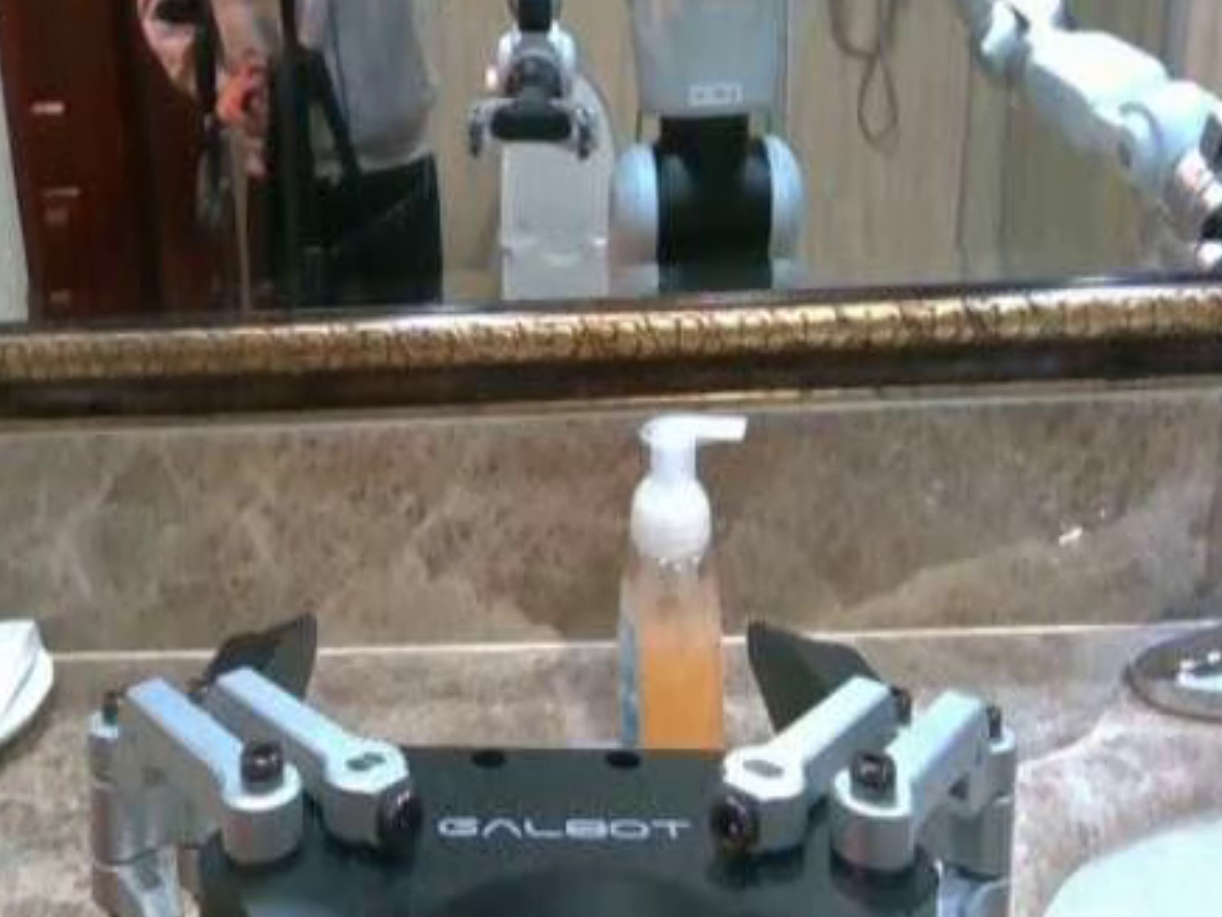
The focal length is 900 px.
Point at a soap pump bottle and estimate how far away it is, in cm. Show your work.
Position in the image: (674, 663)
Edges: (625, 577), (717, 584)
Span in pixels = √((717 - 625)² + (584 - 577)²) = 92 px
True span ≈ 4.0 cm
Depth = focal length × true span / span in pixels = 900 × 4.0 / 92 = 39.1 cm
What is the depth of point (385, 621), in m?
0.499
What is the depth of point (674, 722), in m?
0.387
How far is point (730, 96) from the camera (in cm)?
97.7
